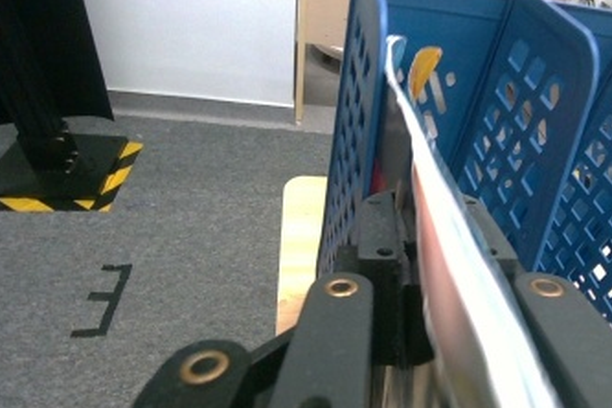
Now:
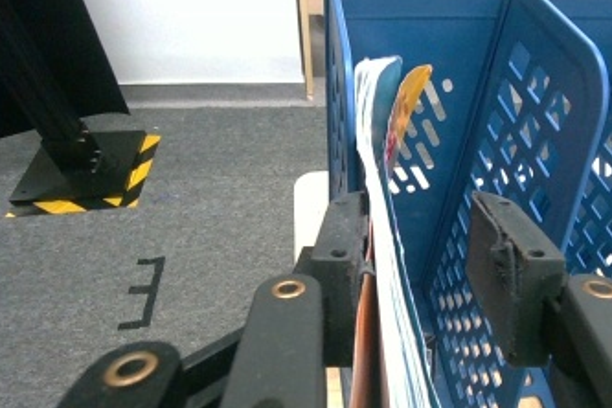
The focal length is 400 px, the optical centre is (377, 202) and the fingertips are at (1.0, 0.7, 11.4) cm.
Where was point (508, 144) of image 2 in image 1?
[504, 130]
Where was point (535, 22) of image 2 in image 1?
[535, 19]
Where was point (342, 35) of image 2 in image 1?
[379, 9]
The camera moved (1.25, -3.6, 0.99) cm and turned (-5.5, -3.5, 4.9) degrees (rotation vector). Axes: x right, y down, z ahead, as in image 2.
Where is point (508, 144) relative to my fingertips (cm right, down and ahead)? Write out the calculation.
Same point in image 1: (504, 130)
Lens distortion: small
With the camera's turn undone = (504, 130) rotated by (5.5, 3.5, -4.9) degrees = (526, 75)
Disparity in y = 75 - 144 = -69 px
Pixels from centre = 75 - 202 = -127 px
Depth = (focal length · move down - pixels from centre · move ahead) / disparity = (400 · (-3.6) - (-127) · 0.99) / (-69) = (-1440 - (-125.73)) / (-69) = -1314.27 / (-69) = 19.0 cm
Right of the camera = (x - centre x) · depth / focal length = (508 - 377) · 19.0 / 400 = 6.2 cm
Down from the camera = (y - centre y) · depth / focal length = (144 - 202) · 19.0 / 400 = -2.8 cm
From the fingertips = (right, down, depth) - fingertips = (6.2, -2.8, 19.0) - (1.0, 0.7, 11.4) = (5.2, -3.5, 7.6) cm
Would the fingertips close on that exact spot? no
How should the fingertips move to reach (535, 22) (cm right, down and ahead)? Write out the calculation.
Same point in image 1: (535, 19)
Lens distortion: small
With the camera's turn undone = (535, 19) rotated by (5.5, 3.5, -4.9) degrees = (554, -51)
Disparity in y = -51 - 22 = -73 px
Pixels from centre = -51 - 202 = -253 px
Depth = (focal length · move down - pixels from centre · move ahead) / disparity = (400 · (-3.6) - (-253) · 0.99) / (-73) = (-1440 - (-250.47)) / (-73) = -1189.53 / (-73) = 16.3 cm
Right of the camera = (x - centre x) · depth / focal length = (535 - 377) · 16.3 / 400 = 6.4 cm
Down from the camera = (y - centre y) · depth / focal length = (22 - 202) · 16.3 / 400 = -7.3 cm
From the fingertips = (right, down, depth) - fingertips = (6.4, -7.3, 16.3) - (1.0, 0.7, 11.4) = (5.4, -8.0, 4.9) cm
Would the fingertips close on that exact spot? no
